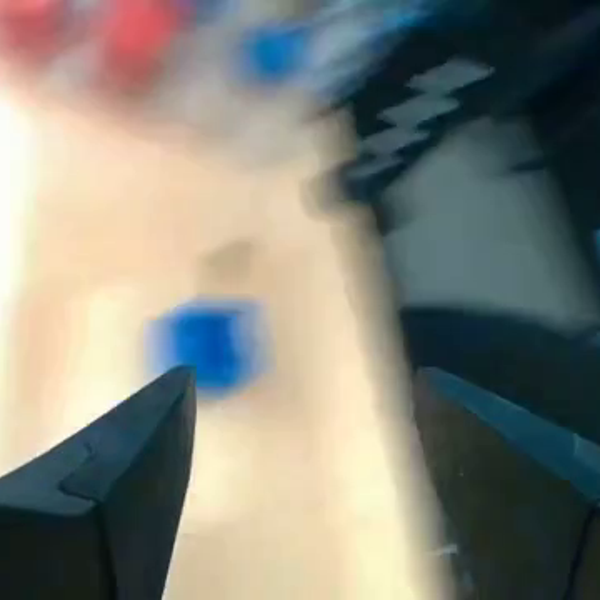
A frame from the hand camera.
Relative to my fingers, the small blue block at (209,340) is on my left.
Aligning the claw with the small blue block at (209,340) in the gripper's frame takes 29 millimeters left and 35 millimeters down.
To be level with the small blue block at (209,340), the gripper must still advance 109 millimeters.
